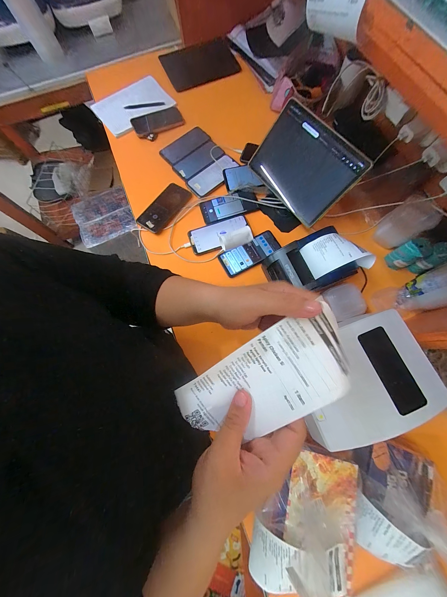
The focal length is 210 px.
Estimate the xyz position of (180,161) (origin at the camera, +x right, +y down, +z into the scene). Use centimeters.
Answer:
(-13.9, -44.4, 66.5)

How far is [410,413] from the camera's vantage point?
0.310m

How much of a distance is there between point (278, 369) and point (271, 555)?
0.342 m

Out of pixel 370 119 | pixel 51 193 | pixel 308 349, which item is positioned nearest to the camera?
pixel 308 349

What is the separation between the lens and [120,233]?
1185 millimetres

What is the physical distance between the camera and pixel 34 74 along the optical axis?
854mm

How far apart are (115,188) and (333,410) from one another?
1578 millimetres

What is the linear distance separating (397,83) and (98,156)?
5.434 feet

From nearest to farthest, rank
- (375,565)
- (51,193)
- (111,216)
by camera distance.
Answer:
(375,565) < (111,216) < (51,193)

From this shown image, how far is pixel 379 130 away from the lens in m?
0.538

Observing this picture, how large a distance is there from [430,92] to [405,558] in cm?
88.9

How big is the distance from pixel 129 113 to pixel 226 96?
37.0cm

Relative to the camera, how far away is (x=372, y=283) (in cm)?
53.7

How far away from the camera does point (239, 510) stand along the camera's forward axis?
0.546 ft

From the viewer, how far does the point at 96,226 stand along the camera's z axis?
120.5cm

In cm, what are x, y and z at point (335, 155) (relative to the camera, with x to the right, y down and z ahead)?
(24.3, -31.0, 44.6)

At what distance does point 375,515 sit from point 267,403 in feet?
1.188

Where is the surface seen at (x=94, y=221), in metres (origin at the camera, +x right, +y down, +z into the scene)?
(-0.760, -0.451, 1.209)

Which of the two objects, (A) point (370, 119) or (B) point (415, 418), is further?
(A) point (370, 119)

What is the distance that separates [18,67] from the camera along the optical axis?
0.846m

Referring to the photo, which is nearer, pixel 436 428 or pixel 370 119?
pixel 436 428

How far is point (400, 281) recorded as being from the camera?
53.0cm

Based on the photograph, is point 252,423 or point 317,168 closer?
point 252,423
